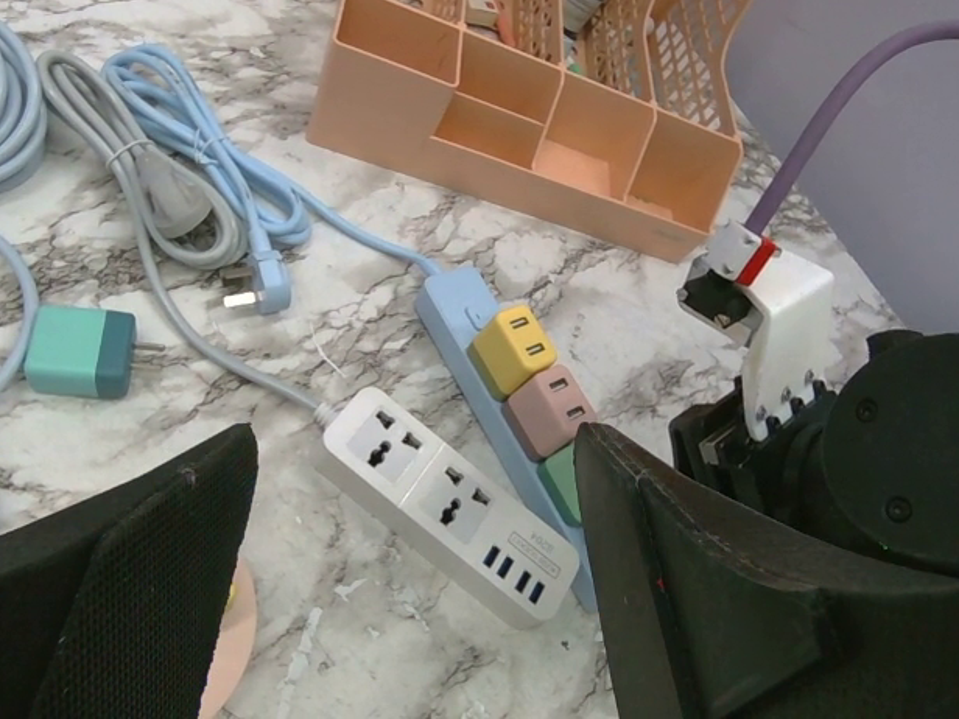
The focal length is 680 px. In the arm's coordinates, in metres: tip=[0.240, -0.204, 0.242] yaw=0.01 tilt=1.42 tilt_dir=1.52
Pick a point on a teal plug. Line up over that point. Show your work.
Teal plug: pixel (81, 338)
Where the gripper would land: (263, 612)
Gap right in the picture ≈ -0.110 m
Gap up in the picture ≈ 0.119 m
Picture right, in the arm's axes = (cos(yaw), sin(yaw)) = (cos(0.01), sin(0.01)) = (1.000, 0.010)
Picture up, in the arm's axes = (-sin(yaw), cos(yaw)) = (-0.010, 1.000)
Move = gap right * picture right + gap up * picture up = -0.110 * (1.000, 0.010) + 0.119 * (-0.010, 1.000) = (-0.111, 0.118) m
New position = tip + move = (0.240, -0.204) + (-0.111, 0.118) = (0.129, -0.086) m
Length of the move = sqrt((-0.111)^2 + 0.118^2) = 0.162 m
Lined up to begin with (within 0.02 m)? 0.162 >= 0.02, so no
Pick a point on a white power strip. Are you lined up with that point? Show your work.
White power strip: pixel (399, 470)
Where the gripper would land: (263, 612)
Gap right in the picture ≈ 0.058 m
Gap up in the picture ≈ 0.071 m
Picture right, in the arm's axes = (cos(yaw), sin(yaw)) = (cos(0.01), sin(0.01)) = (1.000, 0.010)
Picture up, in the arm's axes = (-sin(yaw), cos(yaw)) = (-0.010, 1.000)
Move = gap right * picture right + gap up * picture up = 0.058 * (1.000, 0.010) + 0.071 * (-0.010, 1.000) = (0.057, 0.072) m
New position = tip + move = (0.240, -0.204) + (0.057, 0.072) = (0.297, -0.132) m
Length of the move = sqrt(0.057^2 + 0.072^2) = 0.092 m
Lined up (within 0.02 m)? 0.092 >= 0.02, so no
